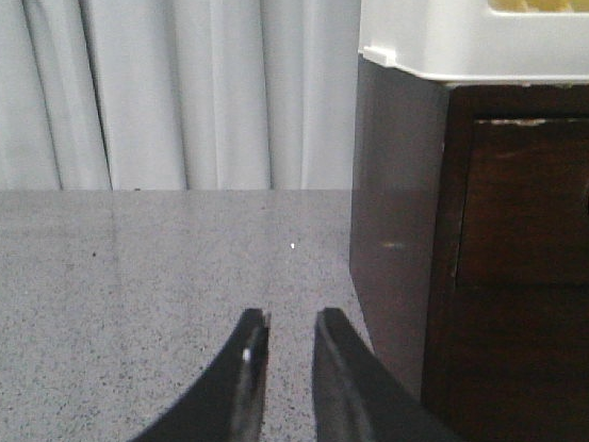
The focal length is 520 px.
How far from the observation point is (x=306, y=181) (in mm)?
761

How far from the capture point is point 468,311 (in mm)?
259

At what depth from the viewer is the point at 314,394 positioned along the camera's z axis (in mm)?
112

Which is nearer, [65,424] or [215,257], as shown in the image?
[65,424]

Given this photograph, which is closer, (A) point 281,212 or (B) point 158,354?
(B) point 158,354

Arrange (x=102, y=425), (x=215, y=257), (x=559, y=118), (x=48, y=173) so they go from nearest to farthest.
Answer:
1. (x=559, y=118)
2. (x=102, y=425)
3. (x=215, y=257)
4. (x=48, y=173)

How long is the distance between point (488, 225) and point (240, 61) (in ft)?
1.690

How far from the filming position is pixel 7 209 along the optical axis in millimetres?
695

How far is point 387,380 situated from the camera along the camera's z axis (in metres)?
0.085

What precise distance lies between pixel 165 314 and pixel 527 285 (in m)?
0.301

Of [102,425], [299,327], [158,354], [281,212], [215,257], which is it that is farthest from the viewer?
[281,212]

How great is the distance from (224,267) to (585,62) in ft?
1.265

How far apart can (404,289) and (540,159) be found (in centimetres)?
10.8

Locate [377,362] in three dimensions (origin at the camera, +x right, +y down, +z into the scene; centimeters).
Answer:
(1.4, 2.4, 9.0)

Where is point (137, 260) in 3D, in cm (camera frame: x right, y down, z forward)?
(-16.4, 4.1, 55.2)

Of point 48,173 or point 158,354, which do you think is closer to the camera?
point 158,354

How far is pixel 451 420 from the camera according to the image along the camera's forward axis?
0.280m

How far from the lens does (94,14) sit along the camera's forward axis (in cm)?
65.7

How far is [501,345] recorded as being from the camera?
10.46 inches

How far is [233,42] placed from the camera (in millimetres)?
673

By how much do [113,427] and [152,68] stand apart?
1.599ft

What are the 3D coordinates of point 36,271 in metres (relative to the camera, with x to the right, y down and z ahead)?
(-0.258, 0.050, 0.532)

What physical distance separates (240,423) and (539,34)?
8.34 inches
